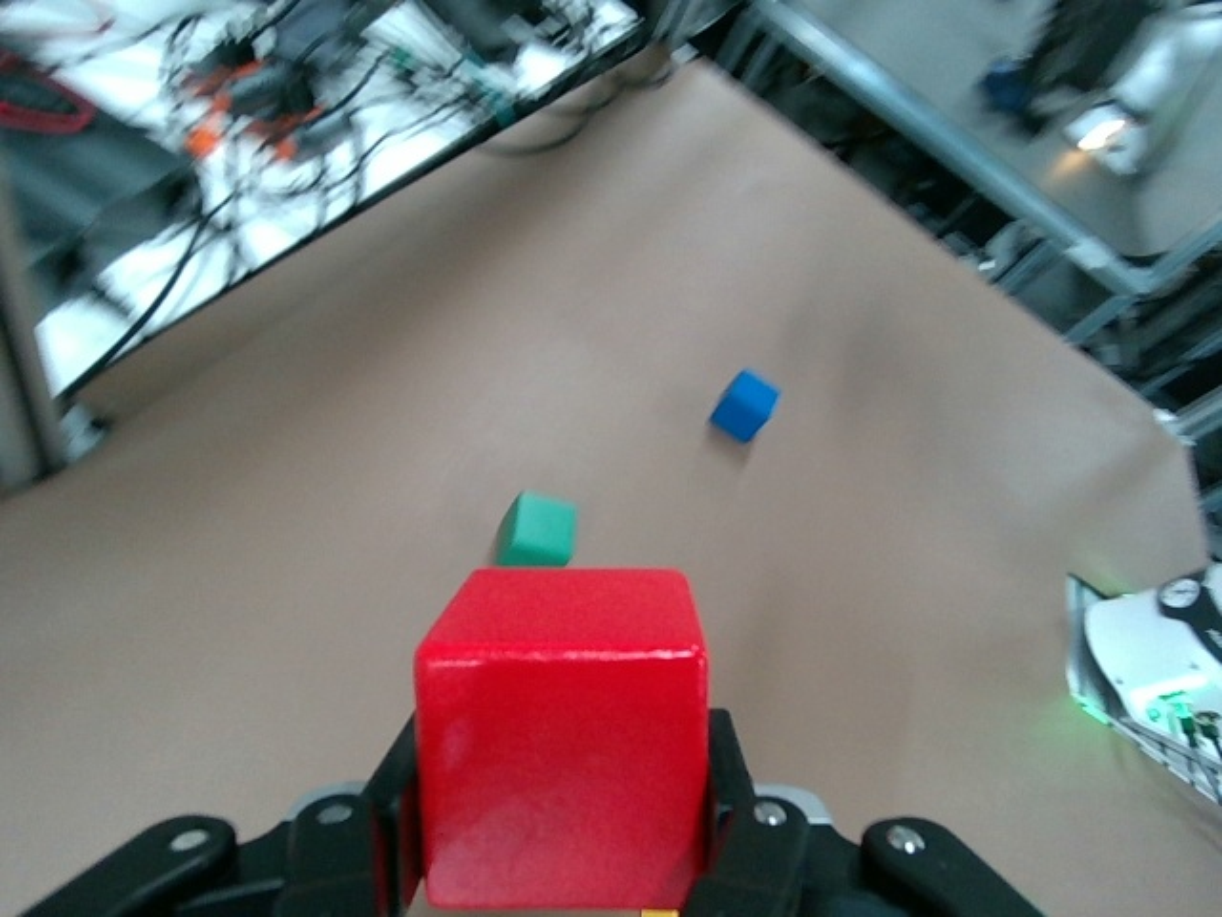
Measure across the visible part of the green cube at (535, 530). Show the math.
Actual span ≈ 5.5 cm
Endpoints: (503, 527), (573, 534)
Apparent span = √((573 − 503)² + (534 − 527)²) = 70 px
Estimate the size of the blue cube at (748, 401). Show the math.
Actual span ≈ 6.9 cm
Endpoints: (727, 434), (762, 381)
Apparent span = √((762 − 727)² + (434 − 381)²) = 64 px
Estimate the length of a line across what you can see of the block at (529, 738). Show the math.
Actual span ≈ 4.9 cm
Endpoints: (417, 738), (707, 738)
Apparent span = 707 − 417 = 290 px
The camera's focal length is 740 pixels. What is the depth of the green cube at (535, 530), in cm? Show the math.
Depth = focal length × actual span ÷ apparent span = 740 × 5.5 ÷ 70 = 58.1 cm
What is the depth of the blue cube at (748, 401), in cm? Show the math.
Depth = focal length × actual span ÷ apparent span = 740 × 6.9 ÷ 64 = 79.8 cm
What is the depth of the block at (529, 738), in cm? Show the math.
Depth = focal length × actual span ÷ apparent span = 740 × 4.9 ÷ 290 = 12.5 cm
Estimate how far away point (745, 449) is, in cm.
82.4
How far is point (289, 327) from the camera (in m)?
0.653
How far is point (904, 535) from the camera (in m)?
0.862
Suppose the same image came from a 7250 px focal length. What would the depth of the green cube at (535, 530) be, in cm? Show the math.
Depth = focal length × actual span ÷ apparent span = 7250 × 5.5 ÷ 70 = 569.6 cm
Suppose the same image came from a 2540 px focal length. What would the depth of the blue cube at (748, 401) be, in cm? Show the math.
Depth = focal length × actual span ÷ apparent span = 2540 × 6.9 ÷ 64 = 273.8 cm
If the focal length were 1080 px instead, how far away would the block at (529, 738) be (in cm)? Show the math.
Depth = focal length × actual span ÷ apparent span = 1080 × 4.9 ÷ 290 = 18.2 cm
